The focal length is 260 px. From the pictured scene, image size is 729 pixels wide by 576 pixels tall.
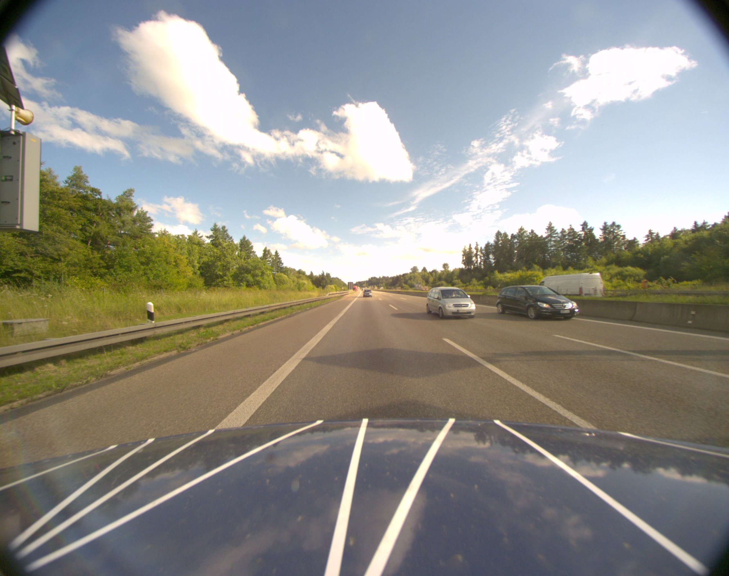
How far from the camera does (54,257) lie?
34533mm

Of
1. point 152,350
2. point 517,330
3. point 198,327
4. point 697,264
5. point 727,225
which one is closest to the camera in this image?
point 152,350

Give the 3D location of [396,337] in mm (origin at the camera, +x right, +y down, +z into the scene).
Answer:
(1064, 1600, 8831)

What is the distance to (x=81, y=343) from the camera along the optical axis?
16.1 feet

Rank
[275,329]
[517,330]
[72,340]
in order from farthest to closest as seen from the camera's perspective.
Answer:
[275,329], [517,330], [72,340]

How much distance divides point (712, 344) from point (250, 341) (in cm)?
1316

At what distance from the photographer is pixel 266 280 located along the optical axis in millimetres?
78800

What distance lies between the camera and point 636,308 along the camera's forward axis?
1023cm

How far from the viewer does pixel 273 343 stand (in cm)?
825

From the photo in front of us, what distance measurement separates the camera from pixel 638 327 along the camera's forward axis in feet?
31.0

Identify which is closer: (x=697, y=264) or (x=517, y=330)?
(x=517, y=330)

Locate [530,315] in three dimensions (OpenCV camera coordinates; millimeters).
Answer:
(8045, 1221, 12558)

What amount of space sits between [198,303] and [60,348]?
10.9 metres

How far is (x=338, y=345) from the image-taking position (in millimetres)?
7712

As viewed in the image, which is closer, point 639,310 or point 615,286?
point 639,310

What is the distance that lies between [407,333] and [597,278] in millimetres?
20405

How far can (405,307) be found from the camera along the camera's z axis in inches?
838

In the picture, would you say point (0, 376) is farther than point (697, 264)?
No

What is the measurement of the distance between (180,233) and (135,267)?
37.9m

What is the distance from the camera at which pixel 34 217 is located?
17.8 feet

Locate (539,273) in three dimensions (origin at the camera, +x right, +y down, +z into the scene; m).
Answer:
(36.47, -3.68, 53.96)

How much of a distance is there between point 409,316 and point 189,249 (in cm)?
7196

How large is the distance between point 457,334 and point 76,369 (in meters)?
9.97
